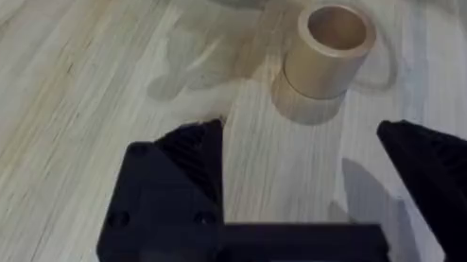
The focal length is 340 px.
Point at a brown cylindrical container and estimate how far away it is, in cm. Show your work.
Location: (323, 28)
Edges: (313, 97), (345, 5)
Span in the image = √((345 − 313)² + (97 − 5)²) = 97 px
Actual span ≈ 7.7 cm
Depth = focal length × actual span / span in the image = 340 × 7.7 / 97 = 27.0 cm
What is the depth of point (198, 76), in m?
0.302
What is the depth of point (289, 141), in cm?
27.2
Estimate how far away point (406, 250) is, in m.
0.233
